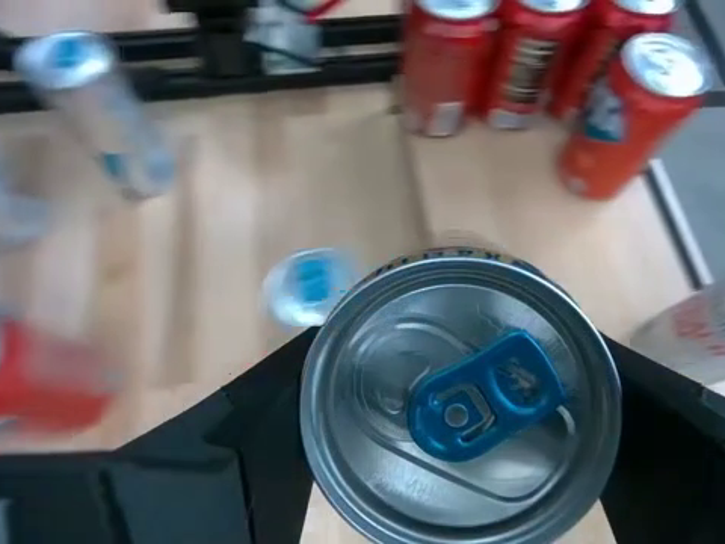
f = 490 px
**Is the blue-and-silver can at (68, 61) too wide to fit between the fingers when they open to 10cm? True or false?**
False

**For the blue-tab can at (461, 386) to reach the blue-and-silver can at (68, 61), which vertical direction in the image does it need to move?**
up

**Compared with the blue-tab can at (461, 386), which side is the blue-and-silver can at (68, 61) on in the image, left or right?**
left

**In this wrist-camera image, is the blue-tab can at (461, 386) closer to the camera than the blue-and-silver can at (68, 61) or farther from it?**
closer

